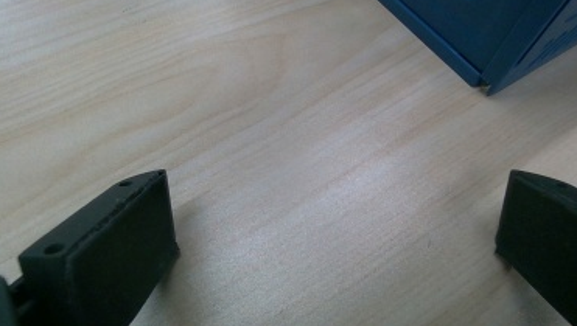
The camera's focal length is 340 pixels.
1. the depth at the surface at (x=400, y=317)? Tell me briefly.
8.7 centimeters.
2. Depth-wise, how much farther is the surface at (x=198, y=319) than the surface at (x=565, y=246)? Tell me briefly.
The surface at (x=198, y=319) is 2.5 centimeters farther back.
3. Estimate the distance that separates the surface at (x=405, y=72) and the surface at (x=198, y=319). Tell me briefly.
10.7 centimeters or so.
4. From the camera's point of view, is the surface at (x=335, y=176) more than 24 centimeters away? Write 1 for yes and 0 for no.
0
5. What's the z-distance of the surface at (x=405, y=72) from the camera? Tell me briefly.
About 12.5 centimeters.
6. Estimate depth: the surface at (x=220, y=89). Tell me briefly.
About 12.4 centimeters.
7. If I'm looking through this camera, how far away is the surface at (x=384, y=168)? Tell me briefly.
About 10.7 centimeters.
